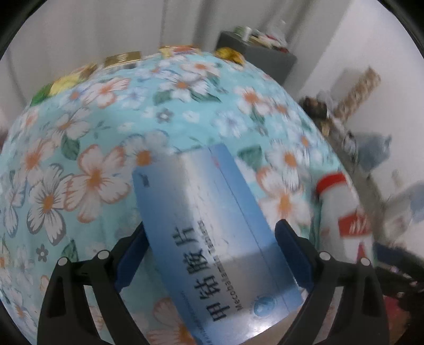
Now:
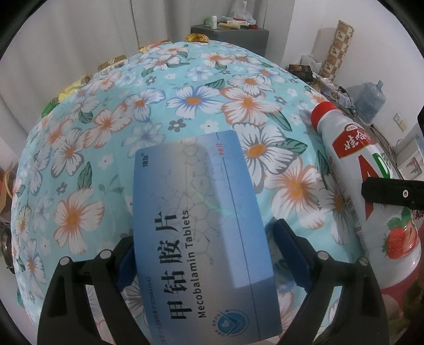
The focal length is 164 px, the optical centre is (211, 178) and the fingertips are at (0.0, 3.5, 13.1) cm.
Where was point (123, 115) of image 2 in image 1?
[119, 171]
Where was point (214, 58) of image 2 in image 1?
[250, 97]
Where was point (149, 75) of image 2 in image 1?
[164, 106]
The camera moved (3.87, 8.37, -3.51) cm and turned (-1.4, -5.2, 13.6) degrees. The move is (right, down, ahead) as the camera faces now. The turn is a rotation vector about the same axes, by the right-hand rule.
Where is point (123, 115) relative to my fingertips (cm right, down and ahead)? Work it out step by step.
In image 1: (119, 171)
Lens distortion: too large to triangulate
Depth ≈ 15.9 cm
Right of the camera ≈ -10.2 cm
Down from the camera ≈ -7.3 cm
From the fingertips = (right, down, depth) − fingertips = (-10.2, -7.3, 15.9) − (0.0, 3.5, 13.1) = (-10.2, -10.8, 2.8) cm
Is that point where the fingertips would close? no
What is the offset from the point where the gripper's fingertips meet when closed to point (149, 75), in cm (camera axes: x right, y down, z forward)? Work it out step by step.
In image 1: (164, 106)
Lens distortion: too large to triangulate
Depth ≈ 20.1 cm
Right of the camera ≈ -9.5 cm
Down from the camera ≈ -15.7 cm
From the fingertips = (right, down, depth) − fingertips = (-9.5, -15.7, 20.1) − (0.0, 3.5, 13.1) = (-9.5, -19.2, 7.0) cm
Is that point where the fingertips would close? no
